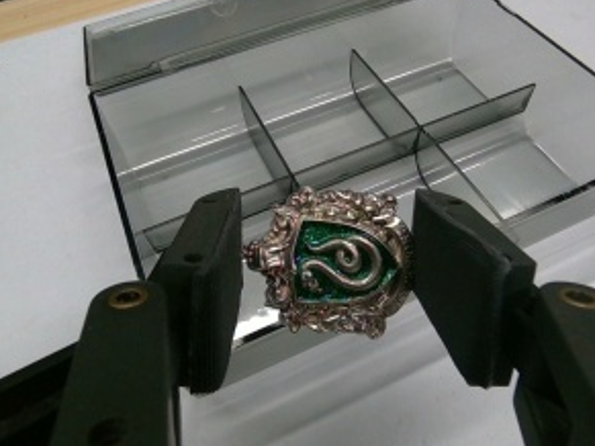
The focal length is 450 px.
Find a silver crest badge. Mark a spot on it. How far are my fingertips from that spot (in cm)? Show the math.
Where the fingertips would meet: pixel (334, 250), depth ≈ 11.4 cm
Silver crest badge: pixel (330, 256), depth ≈ 9.0 cm
Ahead = object depth - fingertip depth = 9.0 - 11.4 = -2.4 cm
Right of the fingertips ≈ -0.3 cm
Down from the fingertips ≈ 0.0 cm
Total distance = sqrt(ahead^2 + right^2 + down^2) = sqrt((-2.4)^2 + (-0.3)^2 + 0.0^2) = 2.4 cm
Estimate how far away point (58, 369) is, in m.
0.07
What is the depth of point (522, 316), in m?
0.07
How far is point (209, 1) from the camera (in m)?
0.29
